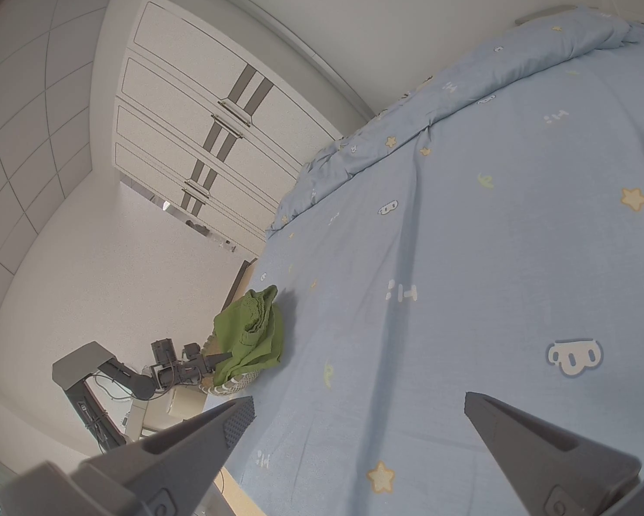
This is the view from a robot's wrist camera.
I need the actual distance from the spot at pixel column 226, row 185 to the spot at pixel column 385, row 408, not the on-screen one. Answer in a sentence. In the real scene, the spot at pixel column 226, row 185 and the spot at pixel column 385, row 408 are separated by 184.0 centimetres, point to point.
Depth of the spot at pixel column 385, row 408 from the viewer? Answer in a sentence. The spot at pixel column 385, row 408 lies at roughly 22.6 centimetres from the camera.
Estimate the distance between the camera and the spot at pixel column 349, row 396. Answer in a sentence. The estimated depth of the spot at pixel column 349, row 396 from the camera is 27.6 centimetres.
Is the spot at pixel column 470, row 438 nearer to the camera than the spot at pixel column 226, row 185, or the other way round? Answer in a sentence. Comparing the spot at pixel column 226, row 185 and the spot at pixel column 470, row 438, the smaller distance from the camera belongs to the spot at pixel column 470, row 438.
